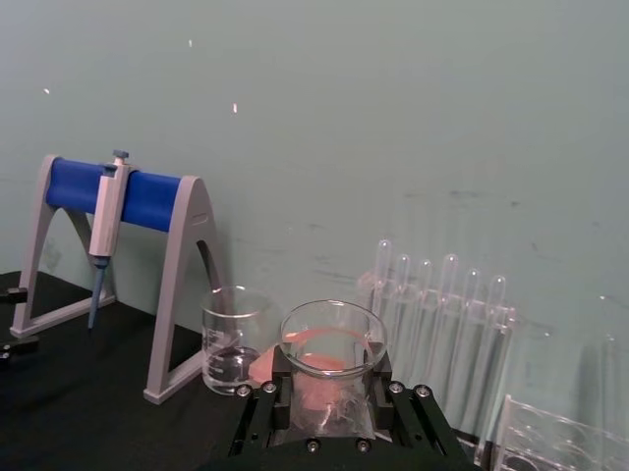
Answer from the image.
> What depth does the camera see the spot at pixel (595, 196) at? Report lengths in meters.
That's 0.351 m.
> Taking depth into account, what's the distance between the spot at pixel (595, 196) and the spot at pixel (563, 409)? Report lengths in meters.
About 0.225 m apart.
> the spot at pixel (386, 261) vs the spot at pixel (230, 232), which is further away
It's the spot at pixel (230, 232).
> What's the spatial distance between the spot at pixel (239, 361) and the spot at pixel (230, 232)? Report lengths in meters.
Approximately 0.184 m.
